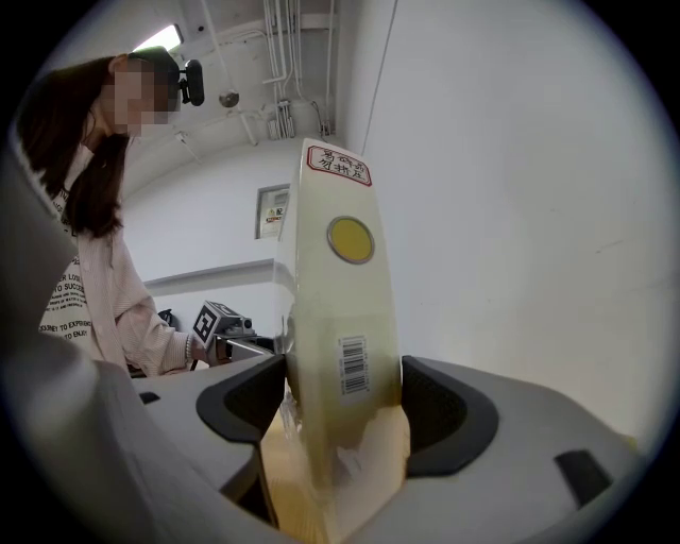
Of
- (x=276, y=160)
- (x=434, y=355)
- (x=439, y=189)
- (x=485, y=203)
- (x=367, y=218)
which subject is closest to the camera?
(x=367, y=218)

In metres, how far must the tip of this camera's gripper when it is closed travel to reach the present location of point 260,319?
1.287

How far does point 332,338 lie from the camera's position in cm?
8.4

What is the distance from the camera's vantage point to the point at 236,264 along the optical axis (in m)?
1.152

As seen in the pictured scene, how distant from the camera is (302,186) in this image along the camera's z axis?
9.8cm

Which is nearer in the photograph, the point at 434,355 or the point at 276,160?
the point at 434,355

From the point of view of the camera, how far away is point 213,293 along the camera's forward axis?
117.6 cm

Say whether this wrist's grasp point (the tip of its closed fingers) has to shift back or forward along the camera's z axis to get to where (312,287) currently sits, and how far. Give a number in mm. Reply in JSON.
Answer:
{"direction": "back", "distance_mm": 19}

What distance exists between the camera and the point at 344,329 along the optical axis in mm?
88

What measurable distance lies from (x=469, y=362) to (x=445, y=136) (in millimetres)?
659

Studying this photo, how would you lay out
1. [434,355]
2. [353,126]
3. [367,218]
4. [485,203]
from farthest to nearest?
1. [353,126]
2. [434,355]
3. [485,203]
4. [367,218]

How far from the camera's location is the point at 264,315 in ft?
3.896

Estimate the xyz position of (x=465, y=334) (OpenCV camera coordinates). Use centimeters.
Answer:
(35.7, 17.8, 37.4)

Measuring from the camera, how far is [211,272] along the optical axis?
119.7cm

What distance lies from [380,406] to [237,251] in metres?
1.417

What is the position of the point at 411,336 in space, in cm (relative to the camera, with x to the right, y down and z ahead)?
(32.9, 30.0, 68.2)

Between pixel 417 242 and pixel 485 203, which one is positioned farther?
pixel 417 242

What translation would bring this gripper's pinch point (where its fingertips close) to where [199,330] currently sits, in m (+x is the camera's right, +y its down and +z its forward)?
(-0.233, 0.047, 0.104)

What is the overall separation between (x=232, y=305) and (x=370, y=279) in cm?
144.5

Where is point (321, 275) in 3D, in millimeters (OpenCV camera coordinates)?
(-11, 2, 91)

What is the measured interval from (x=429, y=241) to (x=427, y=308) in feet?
0.820

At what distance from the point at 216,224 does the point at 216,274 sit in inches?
17.79

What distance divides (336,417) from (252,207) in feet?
5.126

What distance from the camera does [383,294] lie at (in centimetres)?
10.0

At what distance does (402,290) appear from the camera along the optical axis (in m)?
0.754

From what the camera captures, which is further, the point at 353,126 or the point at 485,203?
the point at 353,126

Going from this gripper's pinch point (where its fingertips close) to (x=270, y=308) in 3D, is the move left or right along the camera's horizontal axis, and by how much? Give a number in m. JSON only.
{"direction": "left", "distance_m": 0.554}
